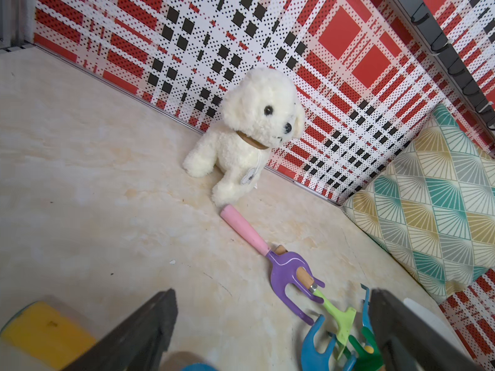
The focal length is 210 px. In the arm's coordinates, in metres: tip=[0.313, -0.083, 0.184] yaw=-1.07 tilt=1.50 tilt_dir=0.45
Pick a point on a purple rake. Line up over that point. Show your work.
Purple rake: at (284, 272)
Going straight down, the gripper lands: below the image
Gap right in the image ≈ 0.127 m
Gap up in the image ≈ 0.157 m
Image right, in the arm's axes = (cos(yaw), sin(yaw)) = (cos(-1.07), sin(-1.07)) = (0.480, -0.877)
Image up, in the arm's axes = (-sin(yaw), cos(yaw)) = (0.877, 0.480)
Move = gap right * image right + gap up * image up = 0.127 * (0.480, -0.877) + 0.157 * (0.877, 0.480) = (0.199, -0.036) m
New position = tip + move = (0.313, -0.083) + (0.199, -0.036) = (0.512, -0.119) m
Length of the move = sqrt(0.199^2 + (-0.036)^2) = 0.202 m
Already lined up (within 0.02 m)? 0.202 >= 0.02, so no
